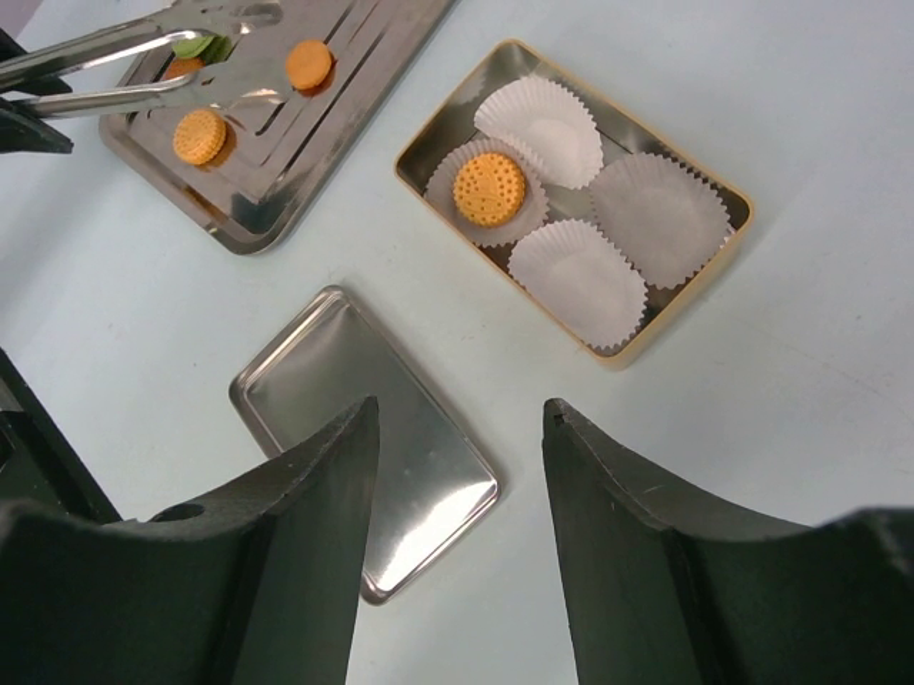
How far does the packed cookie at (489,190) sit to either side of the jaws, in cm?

1.8 right

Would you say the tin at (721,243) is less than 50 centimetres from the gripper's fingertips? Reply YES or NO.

YES

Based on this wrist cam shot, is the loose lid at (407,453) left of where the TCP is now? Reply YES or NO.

YES

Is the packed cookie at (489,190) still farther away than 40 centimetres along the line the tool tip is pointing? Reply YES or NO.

NO

